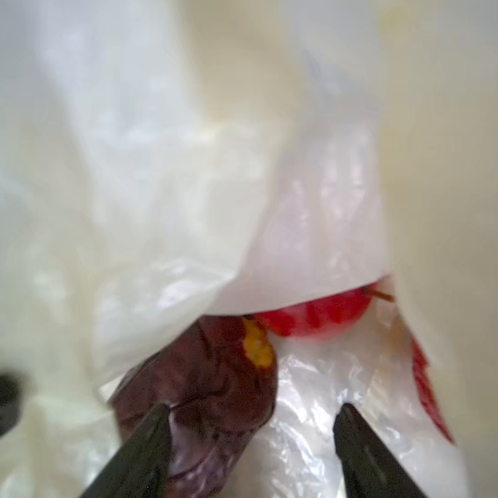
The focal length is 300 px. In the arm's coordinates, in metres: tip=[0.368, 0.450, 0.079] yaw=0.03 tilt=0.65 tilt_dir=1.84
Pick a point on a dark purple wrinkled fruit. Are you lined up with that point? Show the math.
Dark purple wrinkled fruit: pixel (211, 375)
Going straight down, the gripper lands at: (264, 413)
Error right in the image ≈ -0.018 m
Error up in the image ≈ 0.014 m
Image right, in the arm's axes = (cos(yaw), sin(yaw)) = (cos(0.03), sin(0.03)) = (1.000, 0.030)
Image up, in the arm's axes = (-sin(yaw), cos(yaw)) = (-0.030, 1.000)
Move = error right × image right + error up × image up = -0.018 × (1.000, 0.030) + 0.014 × (-0.030, 1.000) = (-0.018, 0.013) m
Goal = tip + move = (0.368, 0.450) + (-0.018, 0.013) = (0.350, 0.463) m
Distance to move = √((-0.018)² + 0.013²) = 0.022 m
Lined up (within 0.02 m)? 0.022 ≥ 0.02, so no
